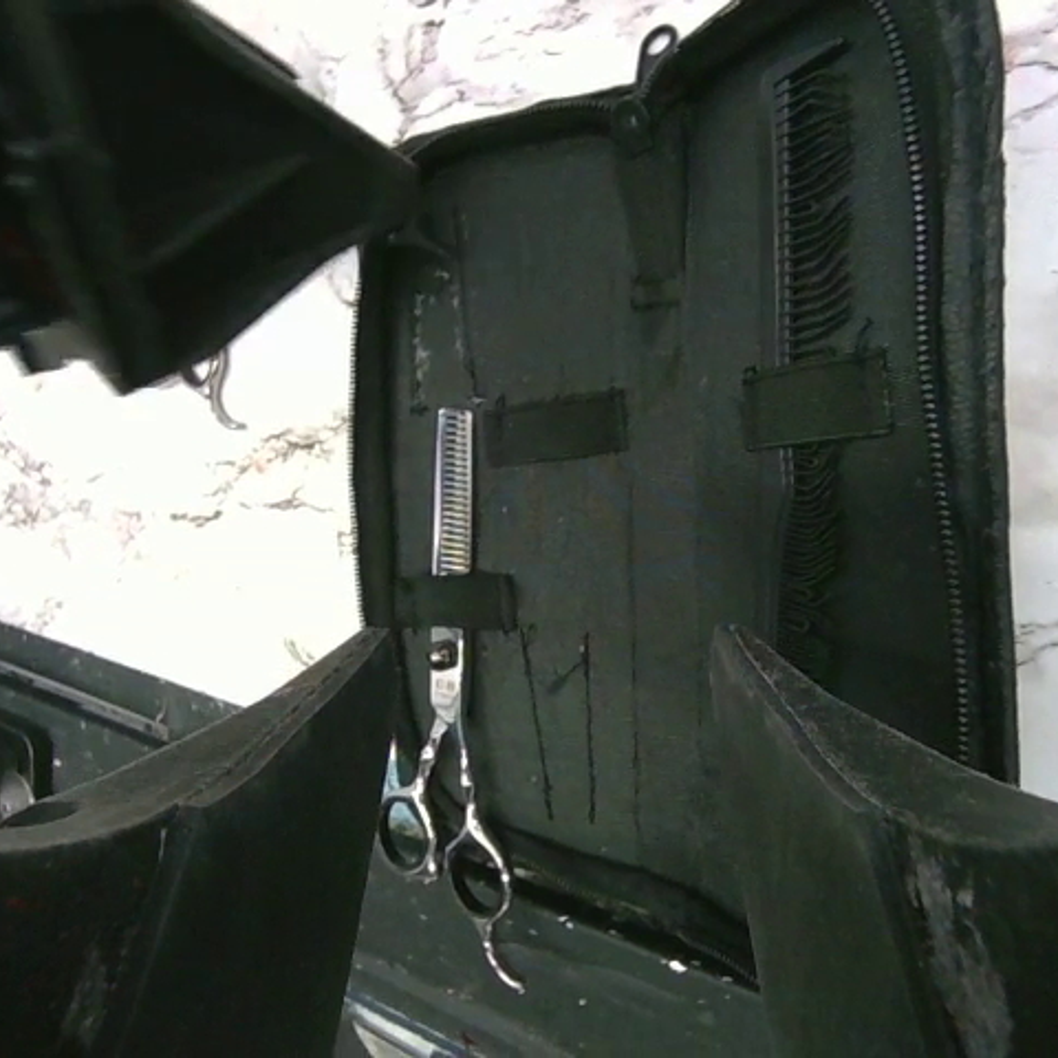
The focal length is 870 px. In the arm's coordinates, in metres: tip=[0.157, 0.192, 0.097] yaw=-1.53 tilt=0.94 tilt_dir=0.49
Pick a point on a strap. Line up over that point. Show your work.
Strap: at (567, 428)
Where the gripper would land: (721, 597)
Offset right in the picture ~ -0.043 m
Offset up in the picture ~ 0.043 m
Picture right, in the arm's axes = (cos(yaw), sin(yaw)) = (cos(-1.53), sin(-1.53)) = (0.041, -0.999)
Picture up, in the arm's axes = (-sin(yaw), cos(yaw)) = (0.999, 0.041)
Move = offset right * picture right + offset up * picture up = -0.043 * (0.041, -0.999) + 0.043 * (0.999, 0.041) = (0.041, 0.045) m
Goal = tip + move = (0.157, 0.192) + (0.041, 0.045) = (0.198, 0.237) m
Length of the move = sqrt(0.041**2 + 0.045**2) = 0.061 m
Already lined up (within 0.02 m)? 0.061 >= 0.02, so no
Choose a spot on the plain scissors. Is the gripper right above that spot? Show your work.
Plain scissors: at (474, 847)
Where the gripper would land: (721, 597)
Offset right in the picture ~ -0.076 m
Offset up in the picture ~ -0.079 m
Picture right, in the arm's axes = (cos(yaw), sin(yaw)) = (cos(-1.53), sin(-1.53)) = (0.041, -0.999)
Picture up, in the arm's axes = (-sin(yaw), cos(yaw)) = (0.999, 0.041)
Move = offset right * picture right + offset up * picture up = -0.076 * (0.041, -0.999) + (-0.079) * (0.999, 0.041) = (-0.082, 0.073) m
Goal = tip + move = (0.157, 0.192) + (-0.082, 0.073) = (0.075, 0.265) m
Length of the move = sqrt((-0.082)**2 + 0.073**2) = 0.110 m
Lined up (within 0.02 m)? 0.110 >= 0.02, so no
